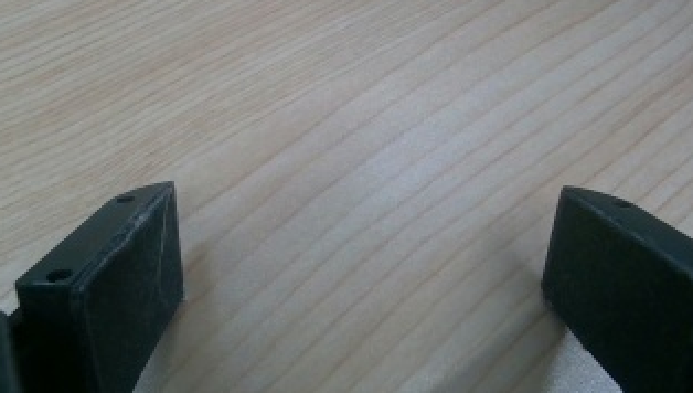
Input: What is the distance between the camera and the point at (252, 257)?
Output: It's roughly 4.1 in from the lens.
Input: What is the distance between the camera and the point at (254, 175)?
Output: It's roughly 4.4 in from the lens.
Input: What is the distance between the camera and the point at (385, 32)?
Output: It's roughly 5.3 in from the lens.
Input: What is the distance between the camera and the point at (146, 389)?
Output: It's roughly 3.5 in from the lens.
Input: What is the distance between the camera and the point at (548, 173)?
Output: It's roughly 4.6 in from the lens.
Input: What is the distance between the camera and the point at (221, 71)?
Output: It's roughly 5.0 in from the lens.
